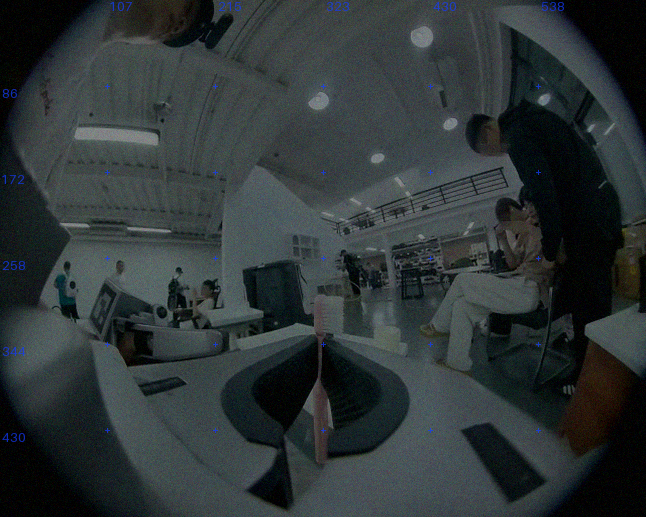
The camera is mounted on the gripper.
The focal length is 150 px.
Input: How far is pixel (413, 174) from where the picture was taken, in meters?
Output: 5.58
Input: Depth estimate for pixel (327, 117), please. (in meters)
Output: 3.78
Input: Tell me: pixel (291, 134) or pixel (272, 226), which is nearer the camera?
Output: pixel (272, 226)
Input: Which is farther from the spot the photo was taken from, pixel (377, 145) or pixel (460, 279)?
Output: pixel (377, 145)
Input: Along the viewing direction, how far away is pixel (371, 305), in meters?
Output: 3.29
